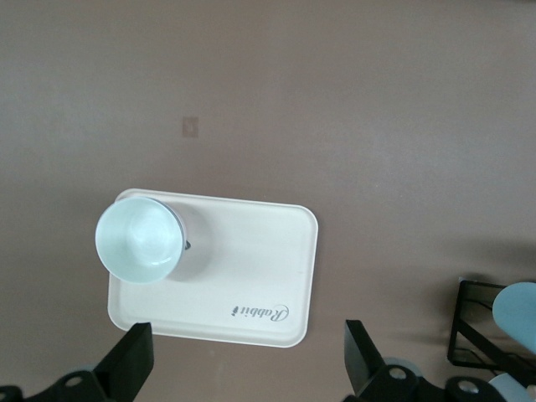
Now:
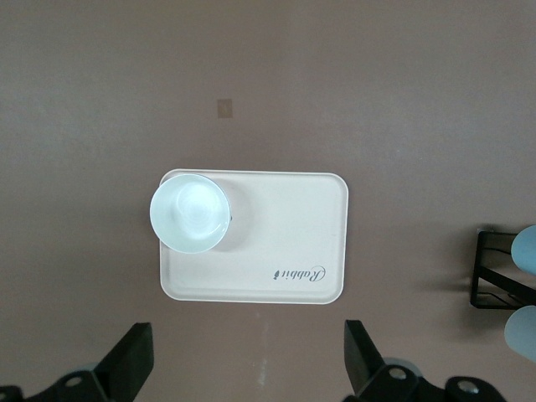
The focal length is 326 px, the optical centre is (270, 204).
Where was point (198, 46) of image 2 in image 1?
[165, 58]
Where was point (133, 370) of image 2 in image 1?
on the gripper
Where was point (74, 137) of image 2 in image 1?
[26, 146]
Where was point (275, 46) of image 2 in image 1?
[248, 64]
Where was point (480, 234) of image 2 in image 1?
[461, 283]
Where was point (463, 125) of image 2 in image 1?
[449, 163]
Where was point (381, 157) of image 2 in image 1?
[357, 192]
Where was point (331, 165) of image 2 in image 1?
[301, 196]
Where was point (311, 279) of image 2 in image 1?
[273, 318]
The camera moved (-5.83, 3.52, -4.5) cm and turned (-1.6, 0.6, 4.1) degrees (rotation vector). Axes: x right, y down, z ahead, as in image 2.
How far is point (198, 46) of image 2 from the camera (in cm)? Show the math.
Same point in image 1: (165, 58)
Lens distortion: small
Corrected for the turn = (165, 58) rotated by (1.6, -0.6, -4.1) degrees = (149, 55)
Shift in x = 149 - 198 = -49 px
Pixels from centre = 149 - 270 = -121 px
Depth = (focal length * move right - pixels from centre * move ahead) / shift = (326 * (-5.83) - (-121) * (-4.5)) / (-49) = (-1900.58 - 544.5) / (-49) = -2445.08 / (-49) = 49.9 cm
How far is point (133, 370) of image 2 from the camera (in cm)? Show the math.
Same point in image 1: it moves with the camera, so can't triangulate
Estimated depth: about 12.8 cm
